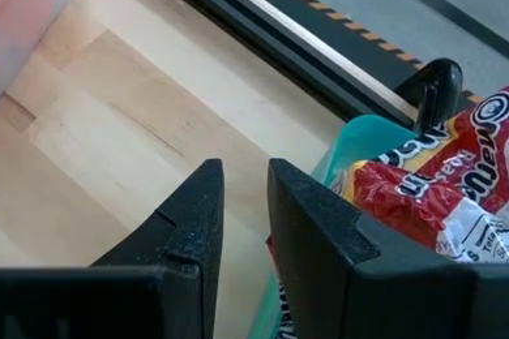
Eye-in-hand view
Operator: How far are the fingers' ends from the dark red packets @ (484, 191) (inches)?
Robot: ~2.9 inches
